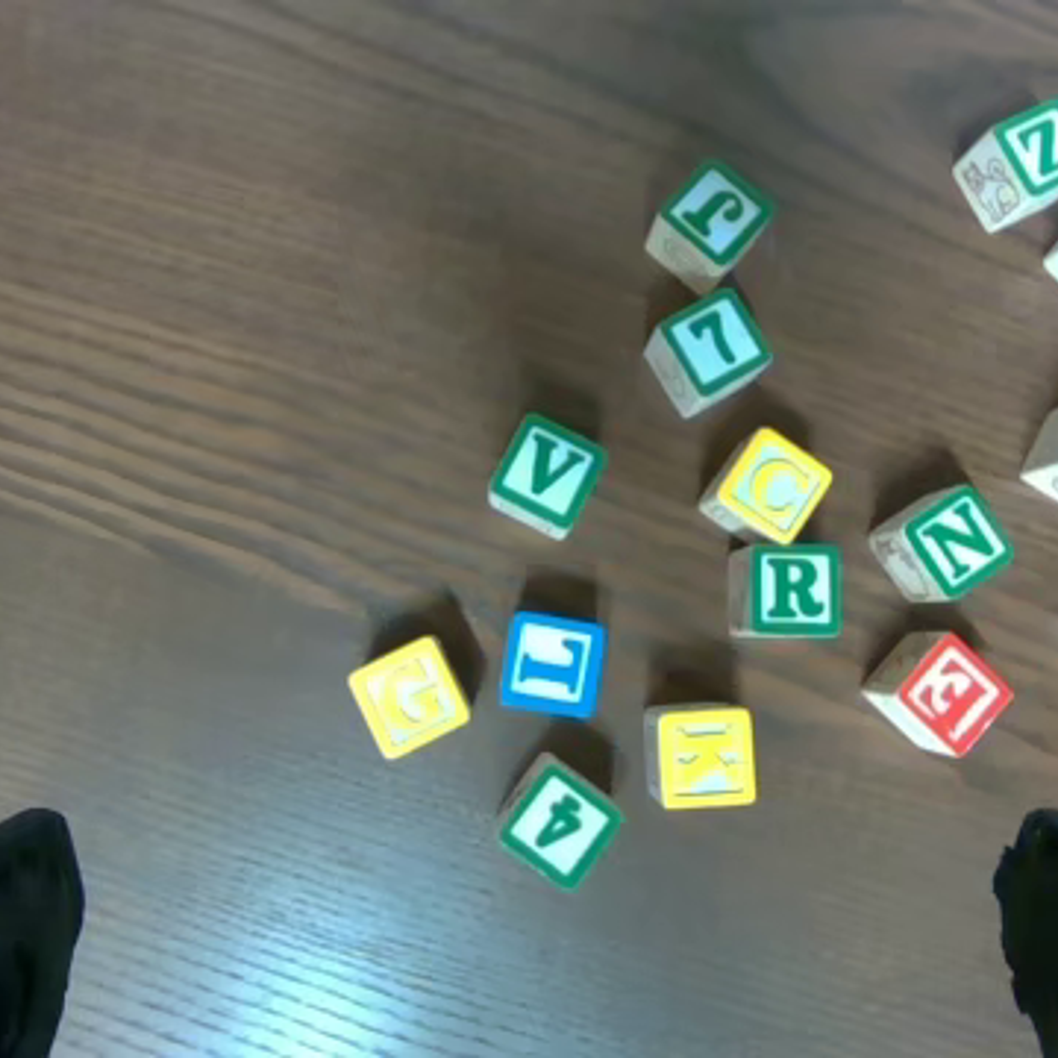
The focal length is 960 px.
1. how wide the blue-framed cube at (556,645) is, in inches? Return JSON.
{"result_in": 1.3}
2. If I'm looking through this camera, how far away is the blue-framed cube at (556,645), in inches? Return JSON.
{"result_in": 12.1}
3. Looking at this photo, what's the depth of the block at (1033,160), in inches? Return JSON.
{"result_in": 13.2}
